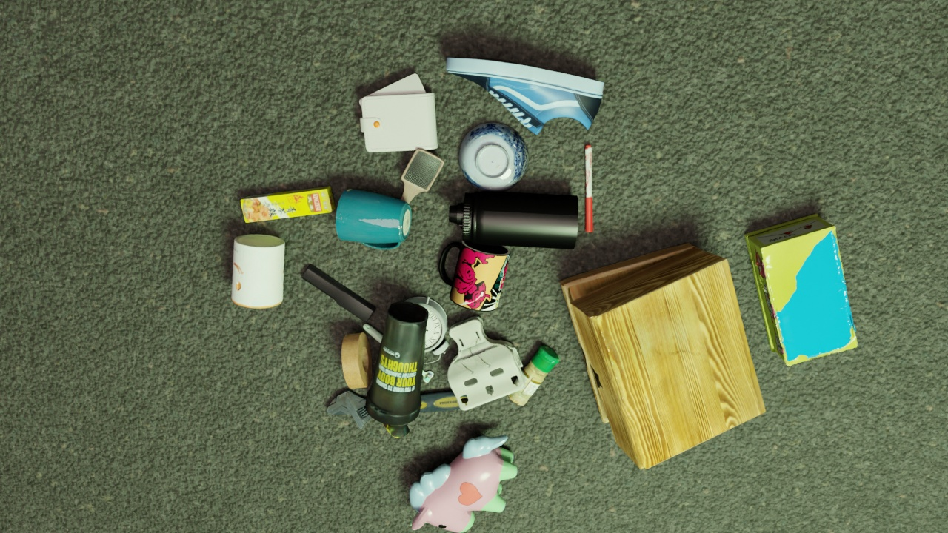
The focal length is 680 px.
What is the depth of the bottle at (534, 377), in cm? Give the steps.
Edge pixels: (553, 349), (513, 402)
True size ≈ 11.6 cm
Size in pixels = √((553 − 513)² + (402 − 349)²) = 66 px
Distance from the camera = focal length × true size ÷ size in pixels = 680 × 11.6 ÷ 66 = 119.5 cm
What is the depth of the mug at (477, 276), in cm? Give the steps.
Edge pixels: (437, 269), (507, 269)
True size ≈ 11.5 cm
Size in pixels = 507 − 437 = 70 px
Distance from the camera = focal length × true size ÷ size in pixels = 680 × 11.5 ÷ 70 = 111.7 cm
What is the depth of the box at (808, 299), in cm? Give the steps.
Edge pixels: (788, 221), (820, 356)
True size ≈ 22.5 cm
Size in pixels = √((820 − 788)² + (356 − 221)²) = 139 px
Distance from the camera = focal length × true size ÷ size in pixels = 680 × 22.5 ÷ 139 = 110.1 cm
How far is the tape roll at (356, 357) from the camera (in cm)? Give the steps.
Edge pixels: (355, 332), (357, 389)
True size ≈ 9.7 cm
Size in pixels = √((357 − 355)² + (389 − 332)²) = 57 px
Distance from the camera = focal length × true size ÷ size in pixels = 680 × 9.7 ÷ 57 = 115.7 cm
